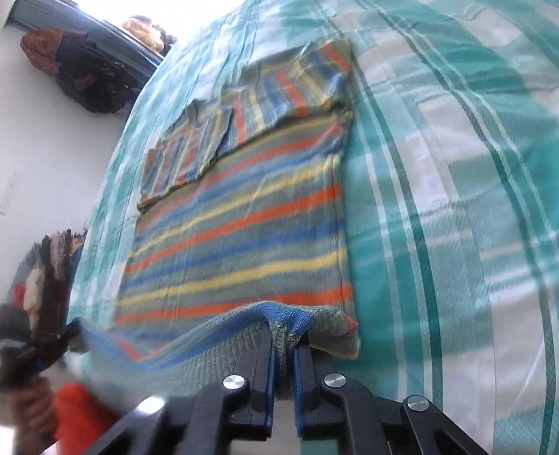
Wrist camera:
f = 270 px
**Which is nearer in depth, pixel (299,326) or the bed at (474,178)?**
pixel (299,326)

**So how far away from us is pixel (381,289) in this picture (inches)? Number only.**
6.1

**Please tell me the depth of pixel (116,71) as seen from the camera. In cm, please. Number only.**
173.7

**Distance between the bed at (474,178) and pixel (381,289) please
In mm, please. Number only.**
101

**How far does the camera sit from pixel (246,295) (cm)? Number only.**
20.9

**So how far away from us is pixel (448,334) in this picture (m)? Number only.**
0.121

